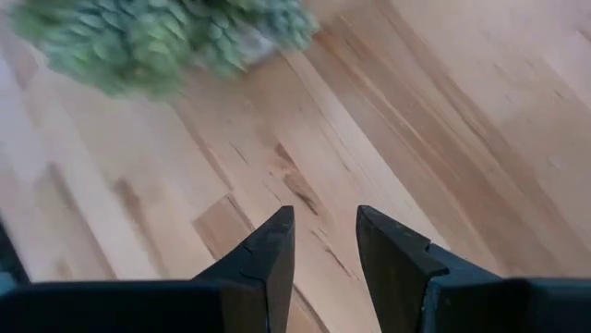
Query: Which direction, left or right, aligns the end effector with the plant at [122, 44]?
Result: left
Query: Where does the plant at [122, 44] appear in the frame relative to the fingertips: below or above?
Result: above
